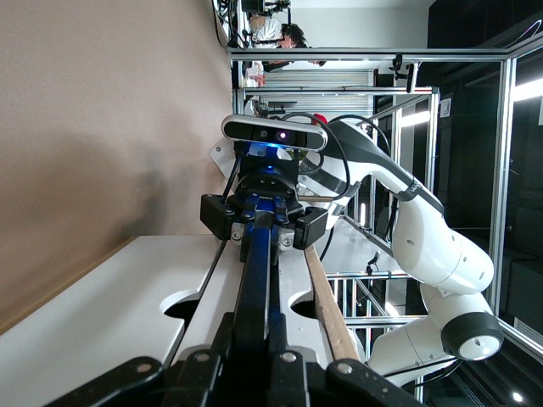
Input: Estimate how far from the lens the handle bar at (259,271) is. Tell me briefly.
Output: 180 millimetres from the camera.
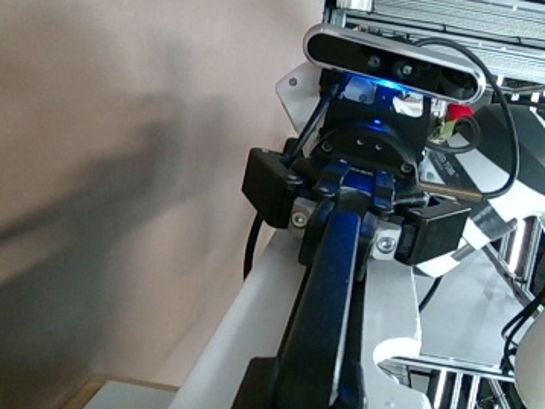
Input: Estimate how far from the lens the spot at pixel (37,236) is. Tell me briefly.
Output: 331 millimetres from the camera.
